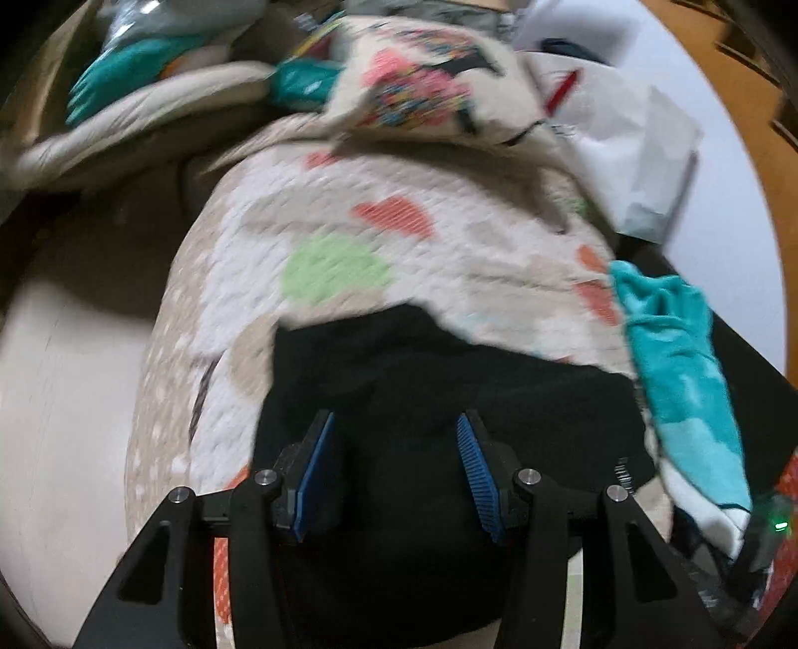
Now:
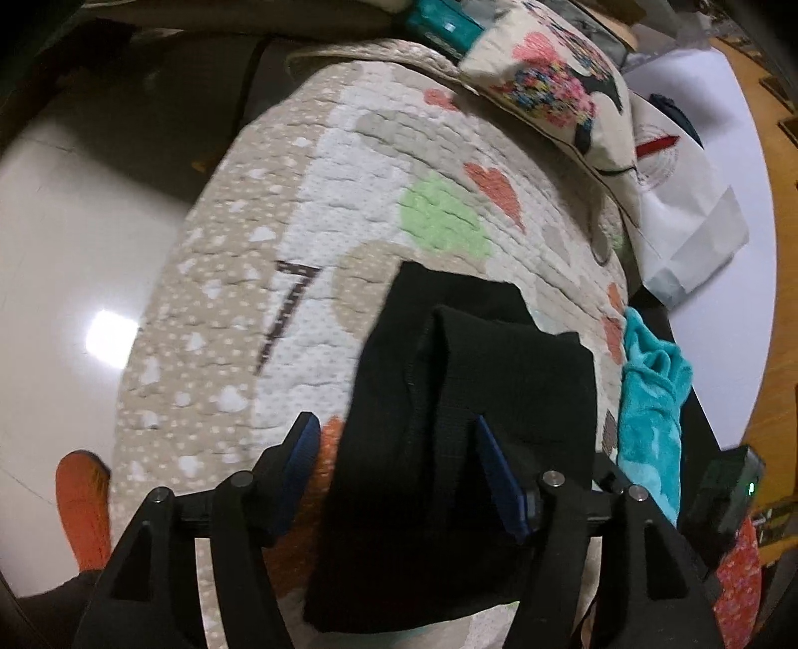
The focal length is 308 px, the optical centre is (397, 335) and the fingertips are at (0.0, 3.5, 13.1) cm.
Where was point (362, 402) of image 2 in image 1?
[275, 443]
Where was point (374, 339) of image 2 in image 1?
[272, 395]
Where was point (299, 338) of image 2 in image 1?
[213, 409]
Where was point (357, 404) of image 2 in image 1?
[261, 449]
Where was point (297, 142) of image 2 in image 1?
[200, 257]
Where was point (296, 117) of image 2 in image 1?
[199, 234]
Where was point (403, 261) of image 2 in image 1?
[278, 327]
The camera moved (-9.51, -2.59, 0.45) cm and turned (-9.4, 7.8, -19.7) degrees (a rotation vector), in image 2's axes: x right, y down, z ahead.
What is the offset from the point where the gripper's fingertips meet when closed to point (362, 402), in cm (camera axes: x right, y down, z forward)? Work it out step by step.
Same point in image 1: (275, 443)
Lens distortion: too large to triangulate
Depth ≈ 14.3 cm
Right of the camera = (x − centre x) × depth / focal length = (362 − 397) × 14.3 / 308 = -1.6 cm
Down from the camera = (y − centre y) × depth / focal length = (402 − 335) × 14.3 / 308 = 3.1 cm
From the fingertips = (right, down, depth) − fingertips = (-1.6, 3.1, 14.3) − (0.0, 3.5, 13.1) = (-1.6, -0.4, 1.2) cm
Would the fingertips close on that exact spot? maybe
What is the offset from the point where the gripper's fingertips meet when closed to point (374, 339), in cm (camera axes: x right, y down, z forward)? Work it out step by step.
Same point in image 1: (272, 395)
Lens distortion: too large to triangulate
Depth ≈ 15.8 cm
Right of the camera = (x − centre x) × depth / focal length = (374 − 397) × 15.8 / 308 = -1.2 cm
Down from the camera = (y − centre y) × depth / focal length = (339 − 335) × 15.8 / 308 = 0.2 cm
From the fingertips = (right, down, depth) − fingertips = (-1.2, 0.2, 15.8) − (0.0, 3.5, 13.1) = (-1.2, -3.3, 2.7) cm
Would the fingertips close on that exact spot? no
